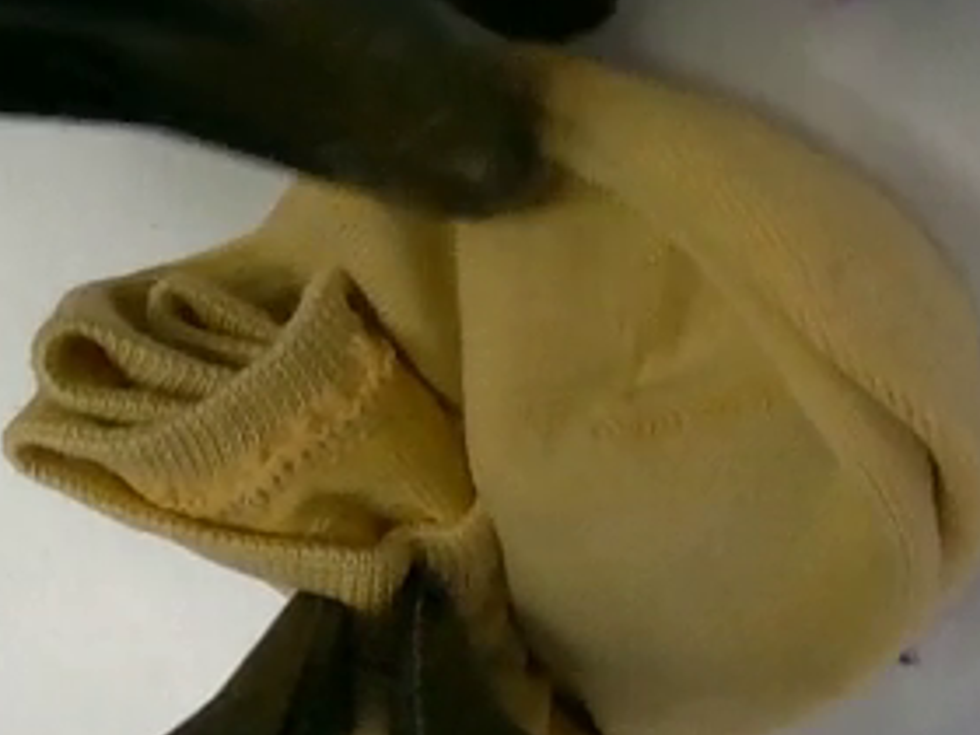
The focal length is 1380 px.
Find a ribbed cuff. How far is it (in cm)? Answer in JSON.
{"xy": [194, 407], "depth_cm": 13.1}
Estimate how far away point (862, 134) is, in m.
0.111
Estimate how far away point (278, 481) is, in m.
0.132
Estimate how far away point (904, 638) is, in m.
0.118
